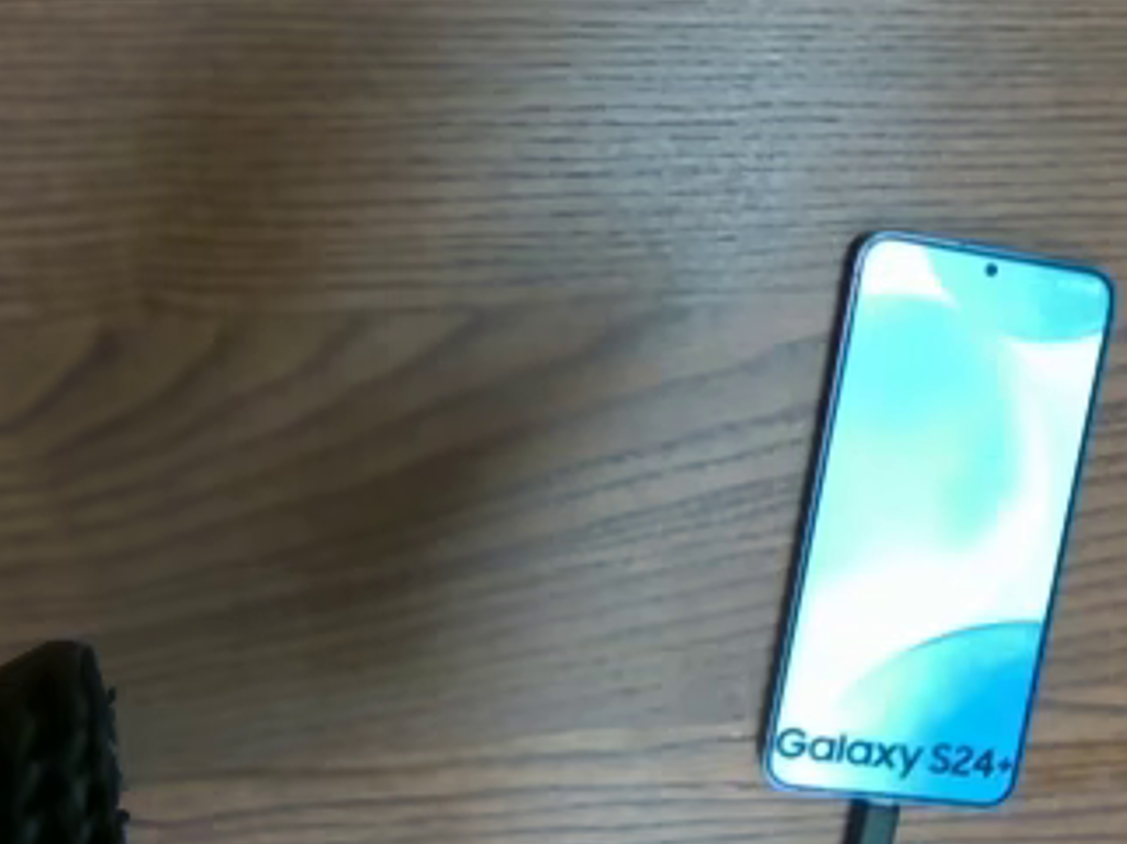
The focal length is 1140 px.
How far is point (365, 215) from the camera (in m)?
0.294
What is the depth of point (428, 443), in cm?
30.2
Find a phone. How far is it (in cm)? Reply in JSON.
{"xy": [978, 323], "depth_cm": 31.0}
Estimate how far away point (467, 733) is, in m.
0.312
